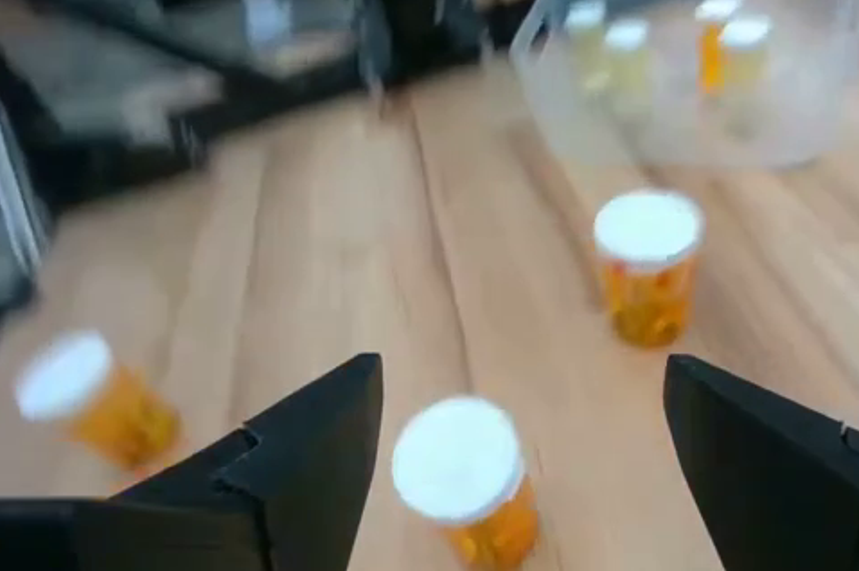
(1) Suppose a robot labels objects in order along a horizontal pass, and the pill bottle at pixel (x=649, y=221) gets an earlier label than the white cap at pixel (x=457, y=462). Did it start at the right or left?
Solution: Right.
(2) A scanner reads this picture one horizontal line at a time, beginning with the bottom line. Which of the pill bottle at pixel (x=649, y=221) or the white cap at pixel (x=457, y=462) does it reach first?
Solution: The white cap.
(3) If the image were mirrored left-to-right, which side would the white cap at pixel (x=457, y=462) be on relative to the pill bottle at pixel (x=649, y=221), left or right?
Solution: Right.
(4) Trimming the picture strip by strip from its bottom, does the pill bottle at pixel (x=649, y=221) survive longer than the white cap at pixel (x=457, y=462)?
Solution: Yes.
